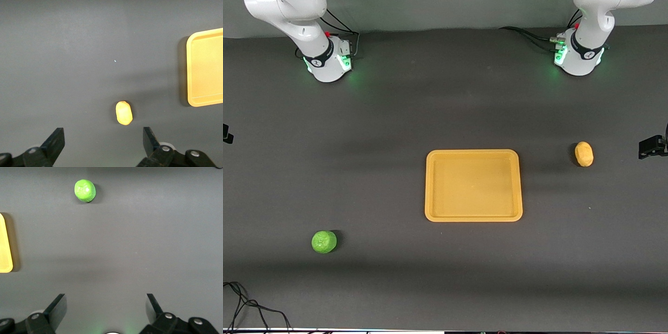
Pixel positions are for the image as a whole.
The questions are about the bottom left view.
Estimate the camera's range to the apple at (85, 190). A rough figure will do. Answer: 46 centimeters
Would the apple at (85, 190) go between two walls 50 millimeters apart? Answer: No
